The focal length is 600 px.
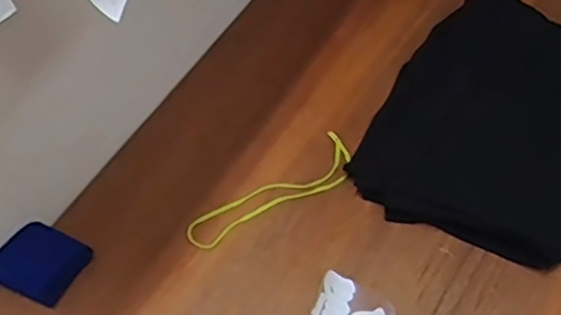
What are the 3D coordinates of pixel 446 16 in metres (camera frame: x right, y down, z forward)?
(0.330, -0.279, 1.171)

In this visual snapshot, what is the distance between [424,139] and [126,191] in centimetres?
52.5

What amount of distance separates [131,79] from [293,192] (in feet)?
1.659

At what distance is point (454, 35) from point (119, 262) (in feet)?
2.377

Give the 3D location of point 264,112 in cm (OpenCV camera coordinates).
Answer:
(-2.5, -8.4, 113.9)

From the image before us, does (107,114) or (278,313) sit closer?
(278,313)

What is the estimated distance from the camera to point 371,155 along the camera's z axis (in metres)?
1.036

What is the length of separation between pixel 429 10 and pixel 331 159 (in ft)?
1.368

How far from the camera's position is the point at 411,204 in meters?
0.960

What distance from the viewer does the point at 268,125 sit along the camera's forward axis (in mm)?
1120

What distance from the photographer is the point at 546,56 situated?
1.054 meters

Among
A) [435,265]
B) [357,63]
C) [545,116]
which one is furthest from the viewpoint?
[357,63]

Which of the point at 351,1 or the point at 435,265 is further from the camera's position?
the point at 351,1

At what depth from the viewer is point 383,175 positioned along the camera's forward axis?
3.298ft

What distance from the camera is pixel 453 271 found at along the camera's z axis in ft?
2.925

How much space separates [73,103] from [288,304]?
0.606 m

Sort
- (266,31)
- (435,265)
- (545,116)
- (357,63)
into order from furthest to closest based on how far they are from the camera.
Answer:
1. (266,31)
2. (357,63)
3. (545,116)
4. (435,265)

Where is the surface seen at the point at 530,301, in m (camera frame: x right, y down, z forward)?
(0.375, 0.216, 0.849)

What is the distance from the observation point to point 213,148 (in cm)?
110.9

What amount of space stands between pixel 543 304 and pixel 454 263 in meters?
0.145

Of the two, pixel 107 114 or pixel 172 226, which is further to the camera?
pixel 107 114

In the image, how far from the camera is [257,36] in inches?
50.51

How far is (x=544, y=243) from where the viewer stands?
0.899 metres
